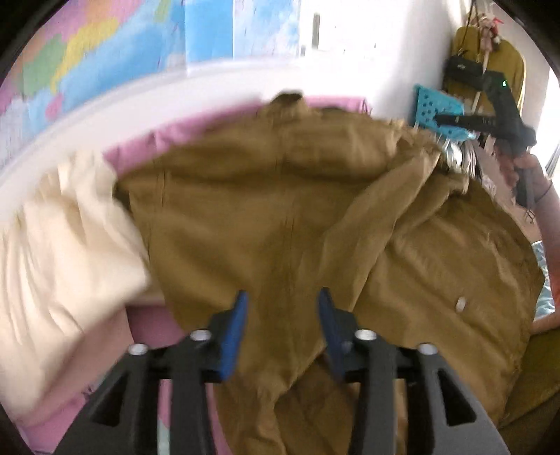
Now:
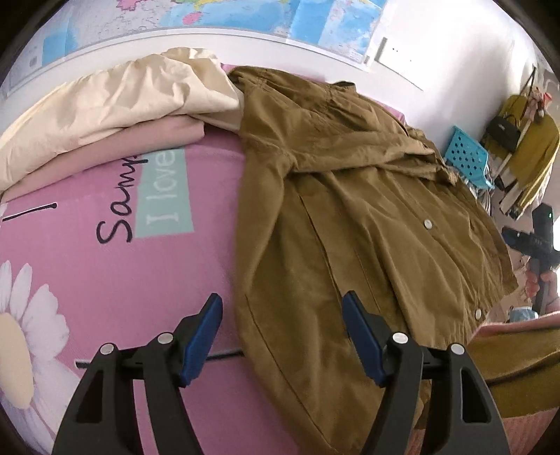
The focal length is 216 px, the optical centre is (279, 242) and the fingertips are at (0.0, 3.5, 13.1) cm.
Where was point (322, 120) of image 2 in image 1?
[282, 207]
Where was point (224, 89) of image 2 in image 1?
[115, 251]
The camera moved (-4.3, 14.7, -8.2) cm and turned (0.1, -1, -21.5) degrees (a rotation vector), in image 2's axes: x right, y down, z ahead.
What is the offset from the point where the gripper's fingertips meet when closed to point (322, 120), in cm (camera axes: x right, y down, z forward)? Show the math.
Same point in image 1: (282, 207)
Lens distortion: too large to triangulate
Depth ~ 26.4 cm
Right of the camera ~ 5.9 cm
Down from the camera ~ -17.1 cm
From the fingertips = (right, down, depth) - fingertips = (5.9, -17.1, 26.4) - (0.0, 3.5, 13.1) = (5.9, -20.6, 13.3) cm
Between the fingers? no
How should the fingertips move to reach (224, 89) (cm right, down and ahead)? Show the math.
Same point in image 1: (115, 251)
Lens distortion: too large to triangulate
Depth ~ 21.6 cm
Right of the camera ~ -7.0 cm
Down from the camera ~ -19.4 cm
From the fingertips = (right, down, depth) - fingertips = (-7.0, -19.4, 21.6) - (0.0, 3.5, 13.1) = (-7.0, -22.9, 8.5) cm
Between the fingers? no
